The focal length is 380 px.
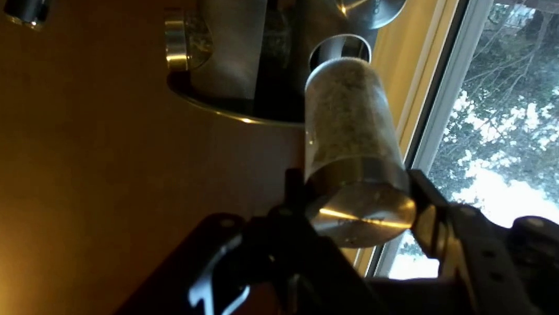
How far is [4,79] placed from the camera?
441 mm

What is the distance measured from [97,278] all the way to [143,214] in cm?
13.6

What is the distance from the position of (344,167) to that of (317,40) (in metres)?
0.155

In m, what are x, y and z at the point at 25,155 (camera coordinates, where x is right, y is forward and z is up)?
(-0.323, 0.490, 0.003)

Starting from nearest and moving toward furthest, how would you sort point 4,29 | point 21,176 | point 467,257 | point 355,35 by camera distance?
1. point 467,257
2. point 355,35
3. point 4,29
4. point 21,176

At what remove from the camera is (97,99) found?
1.602 feet

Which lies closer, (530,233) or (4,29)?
(530,233)

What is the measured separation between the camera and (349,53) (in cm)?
27.4

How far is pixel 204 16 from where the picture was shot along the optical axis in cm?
26.3

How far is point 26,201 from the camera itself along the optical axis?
1.700 feet

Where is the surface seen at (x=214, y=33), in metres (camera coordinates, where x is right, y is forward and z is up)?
(-0.045, 0.262, 0.086)

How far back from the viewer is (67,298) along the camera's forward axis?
2.031 feet

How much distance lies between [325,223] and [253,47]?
159 mm

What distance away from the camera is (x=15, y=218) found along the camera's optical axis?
52.5cm

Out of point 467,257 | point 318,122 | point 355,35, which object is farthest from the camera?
point 355,35

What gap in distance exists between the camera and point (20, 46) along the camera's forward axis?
0.431m

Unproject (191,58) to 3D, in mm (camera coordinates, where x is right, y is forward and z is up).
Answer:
(-63, 275, 71)

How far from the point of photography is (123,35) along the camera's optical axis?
464 mm

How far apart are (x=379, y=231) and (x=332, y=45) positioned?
162mm

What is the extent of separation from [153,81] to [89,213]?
221mm

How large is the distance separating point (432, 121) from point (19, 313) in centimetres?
67.4

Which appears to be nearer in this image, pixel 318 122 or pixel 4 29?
pixel 318 122

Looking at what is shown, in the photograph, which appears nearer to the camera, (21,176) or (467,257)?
(467,257)
